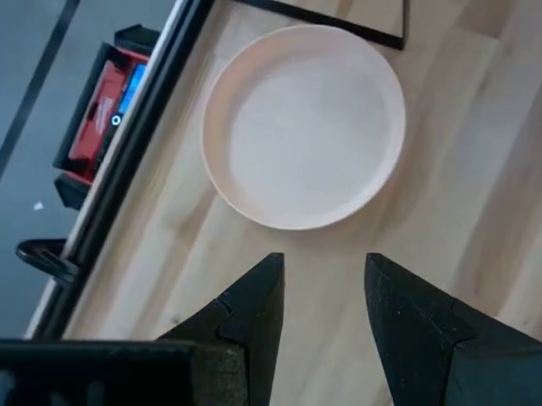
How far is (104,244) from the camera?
0.40m

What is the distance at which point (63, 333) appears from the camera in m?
0.40

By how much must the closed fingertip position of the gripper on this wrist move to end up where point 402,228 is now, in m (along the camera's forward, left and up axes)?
(0.198, -0.095, -0.002)

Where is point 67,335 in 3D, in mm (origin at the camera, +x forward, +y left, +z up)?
(400, 216, -141)

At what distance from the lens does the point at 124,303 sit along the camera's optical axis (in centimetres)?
38.3

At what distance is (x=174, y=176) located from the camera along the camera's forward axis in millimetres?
381

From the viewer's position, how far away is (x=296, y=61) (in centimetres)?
35.2

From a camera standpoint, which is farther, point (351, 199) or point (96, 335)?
point (96, 335)

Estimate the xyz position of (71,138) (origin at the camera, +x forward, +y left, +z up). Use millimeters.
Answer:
(971, 509, 167)

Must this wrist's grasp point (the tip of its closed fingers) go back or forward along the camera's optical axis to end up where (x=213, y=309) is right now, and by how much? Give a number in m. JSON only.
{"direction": "back", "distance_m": 0.039}

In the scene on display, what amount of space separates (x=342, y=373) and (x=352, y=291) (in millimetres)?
71

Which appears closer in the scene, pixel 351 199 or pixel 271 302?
pixel 271 302

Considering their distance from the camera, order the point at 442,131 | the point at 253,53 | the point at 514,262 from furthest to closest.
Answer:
the point at 253,53, the point at 442,131, the point at 514,262

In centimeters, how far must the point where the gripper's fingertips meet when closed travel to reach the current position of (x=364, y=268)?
21.7

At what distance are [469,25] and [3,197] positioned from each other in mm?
1868

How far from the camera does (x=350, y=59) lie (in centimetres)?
33.5

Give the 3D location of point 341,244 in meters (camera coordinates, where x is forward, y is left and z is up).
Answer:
(0.321, -0.063, -0.037)

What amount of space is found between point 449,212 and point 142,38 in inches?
37.50

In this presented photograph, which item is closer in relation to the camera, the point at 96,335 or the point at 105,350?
the point at 105,350

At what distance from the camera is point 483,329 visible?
0.196ft

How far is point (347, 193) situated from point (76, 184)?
865mm

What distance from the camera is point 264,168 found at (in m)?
0.35

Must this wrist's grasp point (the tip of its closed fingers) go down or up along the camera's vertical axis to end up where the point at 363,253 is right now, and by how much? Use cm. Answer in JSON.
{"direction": "down", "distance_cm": 2.4}

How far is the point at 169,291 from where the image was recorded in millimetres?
368

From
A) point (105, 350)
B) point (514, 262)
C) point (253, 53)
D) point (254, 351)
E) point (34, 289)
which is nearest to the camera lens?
point (105, 350)

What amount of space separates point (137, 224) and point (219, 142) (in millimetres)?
124

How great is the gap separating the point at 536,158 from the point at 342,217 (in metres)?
0.16
